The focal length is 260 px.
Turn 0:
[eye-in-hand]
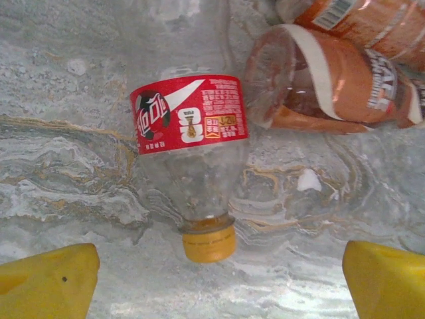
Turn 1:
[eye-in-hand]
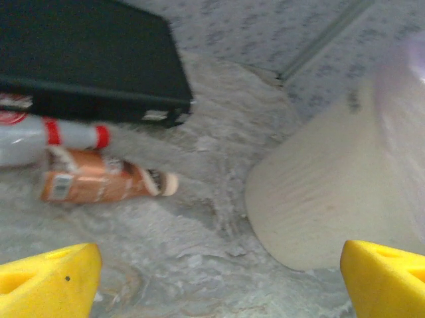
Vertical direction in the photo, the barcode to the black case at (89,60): up.
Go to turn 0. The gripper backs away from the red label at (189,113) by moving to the right.
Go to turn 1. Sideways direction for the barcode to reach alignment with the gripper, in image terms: right.
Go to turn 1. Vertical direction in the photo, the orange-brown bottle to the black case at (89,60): up.
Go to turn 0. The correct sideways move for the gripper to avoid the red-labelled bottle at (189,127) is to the right.
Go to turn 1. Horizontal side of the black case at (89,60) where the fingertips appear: right
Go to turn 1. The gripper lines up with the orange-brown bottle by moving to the left.
